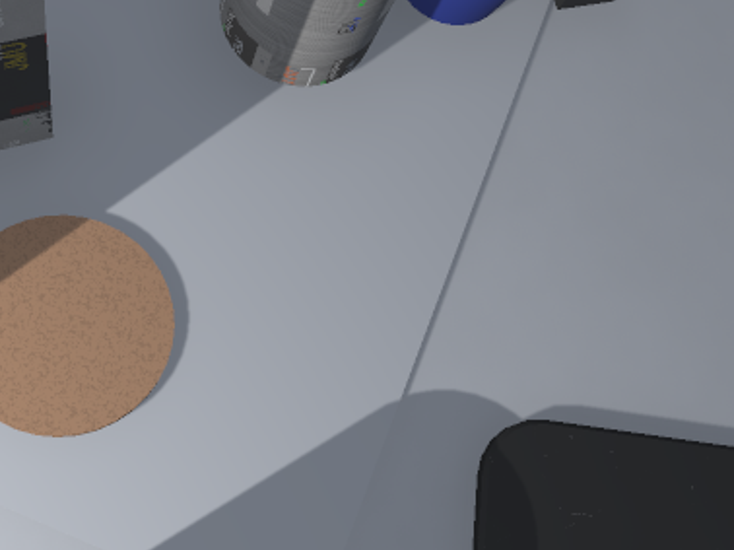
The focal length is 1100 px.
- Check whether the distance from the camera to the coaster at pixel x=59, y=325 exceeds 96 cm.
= no
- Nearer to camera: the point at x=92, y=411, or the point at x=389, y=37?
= point at x=92, y=411
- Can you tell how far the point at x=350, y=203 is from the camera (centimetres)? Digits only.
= 46.9
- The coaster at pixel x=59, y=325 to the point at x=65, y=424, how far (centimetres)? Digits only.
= 3.9
